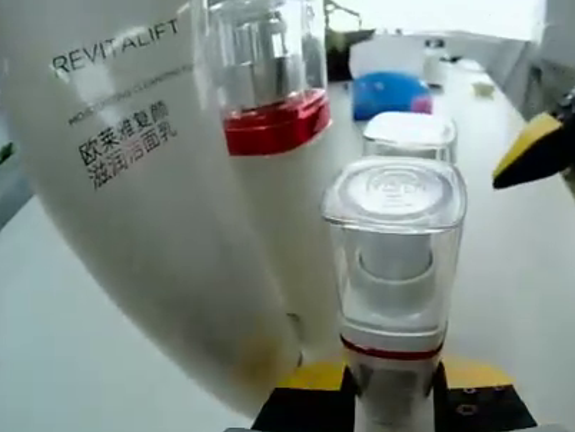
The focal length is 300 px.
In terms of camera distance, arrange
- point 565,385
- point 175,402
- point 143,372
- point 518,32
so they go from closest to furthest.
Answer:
point 565,385
point 175,402
point 143,372
point 518,32

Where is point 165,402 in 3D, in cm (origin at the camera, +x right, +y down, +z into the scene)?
(-8.4, 10.6, 14.8)

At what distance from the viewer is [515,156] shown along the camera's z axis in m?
0.113

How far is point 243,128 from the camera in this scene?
0.086 metres

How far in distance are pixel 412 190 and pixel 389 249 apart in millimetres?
15

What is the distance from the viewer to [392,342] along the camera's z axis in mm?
63

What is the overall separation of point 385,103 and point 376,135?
16.05 inches

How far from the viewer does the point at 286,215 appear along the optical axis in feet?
0.316

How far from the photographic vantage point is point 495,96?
54.4 centimetres

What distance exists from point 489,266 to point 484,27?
2.078 metres

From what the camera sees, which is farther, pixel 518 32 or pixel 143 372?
pixel 518 32

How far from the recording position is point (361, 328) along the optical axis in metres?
0.066

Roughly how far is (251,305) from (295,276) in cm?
2.8

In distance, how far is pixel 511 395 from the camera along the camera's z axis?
55 mm

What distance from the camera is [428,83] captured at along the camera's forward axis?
62.0 centimetres

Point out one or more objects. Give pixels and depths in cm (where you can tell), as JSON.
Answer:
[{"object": "small clear-capped white pump bottle", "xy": [391, 293]}, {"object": "tall white tube", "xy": [146, 165], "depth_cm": 5.5}]

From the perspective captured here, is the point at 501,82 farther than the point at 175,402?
Yes

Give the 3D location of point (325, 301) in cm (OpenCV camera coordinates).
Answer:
(1.5, 3.6, 12.4)
